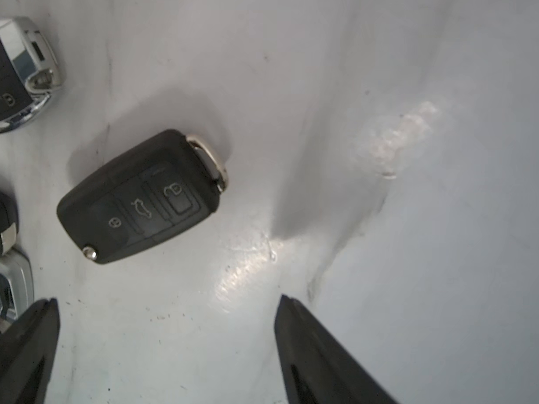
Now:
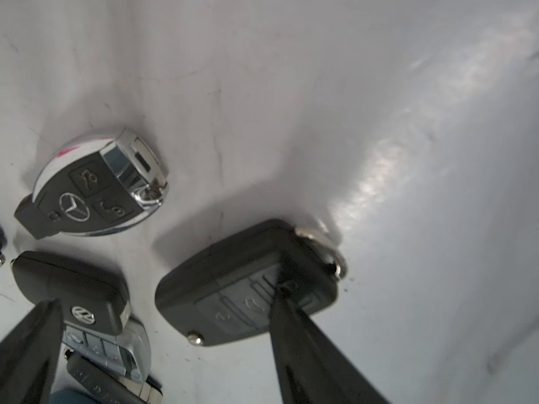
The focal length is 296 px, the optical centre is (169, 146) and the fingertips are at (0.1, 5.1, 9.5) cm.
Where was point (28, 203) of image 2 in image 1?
out of view
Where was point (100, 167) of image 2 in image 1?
out of view
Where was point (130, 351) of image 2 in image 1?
[9, 283]
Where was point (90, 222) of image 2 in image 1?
out of view
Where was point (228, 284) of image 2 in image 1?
[121, 183]
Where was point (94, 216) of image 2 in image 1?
out of view
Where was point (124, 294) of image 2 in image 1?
[12, 215]
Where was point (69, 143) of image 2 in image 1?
out of view
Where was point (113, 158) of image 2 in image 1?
[9, 39]
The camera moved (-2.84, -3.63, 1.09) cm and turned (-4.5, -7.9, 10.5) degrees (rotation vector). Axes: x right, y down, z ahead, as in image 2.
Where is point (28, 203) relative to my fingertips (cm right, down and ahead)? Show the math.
In image 1: out of view, so can't triangulate
Estimated depth ≈ 12.3 cm
Right of the camera ≈ -5.8 cm
Down from the camera ≈ 2.2 cm
Offset = (right, down, depth) - fingertips = (-5.8, 2.2, 12.3) - (0.1, 5.1, 9.5) = (-5.9, -2.9, 2.8) cm
Between the fingers? no
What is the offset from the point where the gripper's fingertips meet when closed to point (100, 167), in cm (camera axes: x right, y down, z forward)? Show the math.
In image 1: out of view, so can't triangulate
Estimated depth ≈ 9.7 cm
Right of the camera = (x - centre x) × depth / focal length = (100 - 169) × 9.7 / 296 = -2.3 cm
Down from the camera = (y - centre y) × depth / focal length = (167 - 146) × 9.7 / 296 = 0.7 cm
Offset = (right, down, depth) - fingertips = (-2.3, 0.7, 9.7) - (0.1, 5.1, 9.5) = (-2.4, -4.4, 0.2) cm
Between the fingers? no
